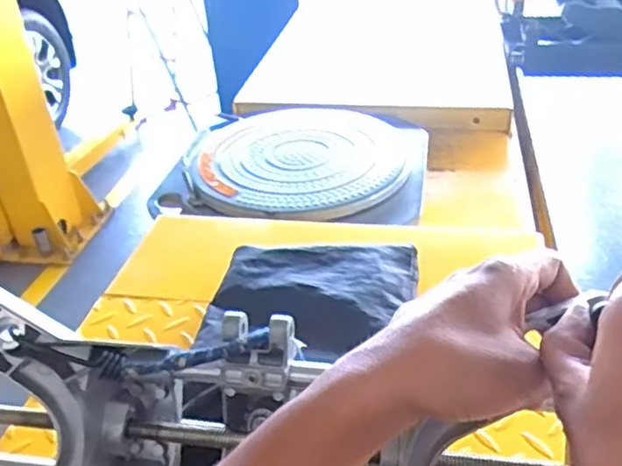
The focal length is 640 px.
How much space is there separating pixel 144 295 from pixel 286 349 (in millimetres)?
336

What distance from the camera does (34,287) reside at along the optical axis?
2.726 meters

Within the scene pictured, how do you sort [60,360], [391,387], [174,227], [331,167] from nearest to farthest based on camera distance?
[391,387]
[60,360]
[174,227]
[331,167]

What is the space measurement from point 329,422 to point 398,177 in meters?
0.681

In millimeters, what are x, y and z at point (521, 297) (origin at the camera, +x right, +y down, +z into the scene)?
(113, 35, 344)

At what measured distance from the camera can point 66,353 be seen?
1.403 feet

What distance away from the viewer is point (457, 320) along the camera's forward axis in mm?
317

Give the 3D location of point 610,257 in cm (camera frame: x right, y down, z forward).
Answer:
(121.3, 9.8, 258.9)

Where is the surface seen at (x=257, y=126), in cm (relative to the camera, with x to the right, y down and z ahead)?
(-9.1, -18.3, 109.5)

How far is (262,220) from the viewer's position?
840mm

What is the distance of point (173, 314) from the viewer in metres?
0.688

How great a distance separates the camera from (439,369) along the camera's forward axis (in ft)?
0.990

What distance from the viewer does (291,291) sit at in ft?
2.127

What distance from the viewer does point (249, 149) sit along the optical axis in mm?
1031

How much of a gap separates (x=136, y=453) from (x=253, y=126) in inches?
28.09

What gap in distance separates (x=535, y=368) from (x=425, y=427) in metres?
0.099

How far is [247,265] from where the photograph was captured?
2.241 feet

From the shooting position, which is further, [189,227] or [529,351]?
[189,227]

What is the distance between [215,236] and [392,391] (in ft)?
1.803

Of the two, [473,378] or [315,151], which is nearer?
[473,378]

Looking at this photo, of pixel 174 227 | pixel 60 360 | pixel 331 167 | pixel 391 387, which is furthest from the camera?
pixel 331 167

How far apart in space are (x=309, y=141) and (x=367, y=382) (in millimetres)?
759

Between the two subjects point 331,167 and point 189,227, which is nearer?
point 189,227
